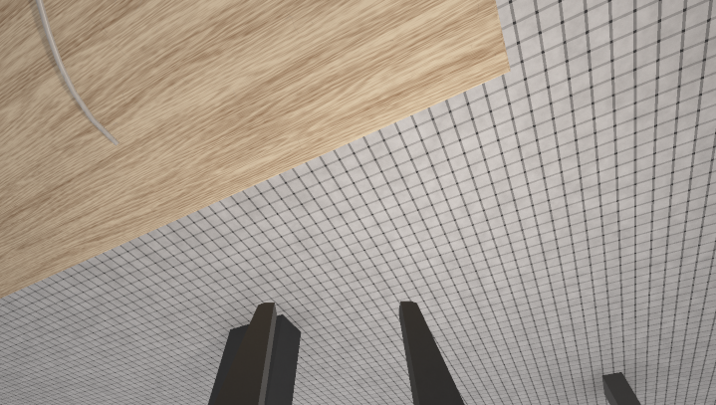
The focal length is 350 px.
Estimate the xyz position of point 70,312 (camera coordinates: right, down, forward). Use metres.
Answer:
(-1.491, 0.571, 1.722)

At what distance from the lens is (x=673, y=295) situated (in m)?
1.65

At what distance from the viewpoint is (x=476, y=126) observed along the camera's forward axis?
1125mm

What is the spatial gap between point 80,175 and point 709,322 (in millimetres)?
2508

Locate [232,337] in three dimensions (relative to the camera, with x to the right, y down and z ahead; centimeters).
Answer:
(-64.8, 69.5, 175.9)

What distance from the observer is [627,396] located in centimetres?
199.6

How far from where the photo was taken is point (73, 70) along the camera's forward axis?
0.30 metres

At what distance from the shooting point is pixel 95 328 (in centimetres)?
181.3

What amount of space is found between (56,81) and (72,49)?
39 millimetres

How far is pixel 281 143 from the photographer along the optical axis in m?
0.35

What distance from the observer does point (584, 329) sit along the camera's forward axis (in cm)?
182.3

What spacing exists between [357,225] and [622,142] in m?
0.90

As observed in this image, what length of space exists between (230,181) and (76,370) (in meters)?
2.63

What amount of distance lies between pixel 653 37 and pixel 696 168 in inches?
21.02

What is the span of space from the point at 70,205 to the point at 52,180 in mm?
35

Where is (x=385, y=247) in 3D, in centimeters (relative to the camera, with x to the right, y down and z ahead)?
(10.9, 18.4, 144.8)

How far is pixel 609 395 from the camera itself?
210.2 cm

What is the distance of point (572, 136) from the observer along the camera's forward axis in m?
1.15
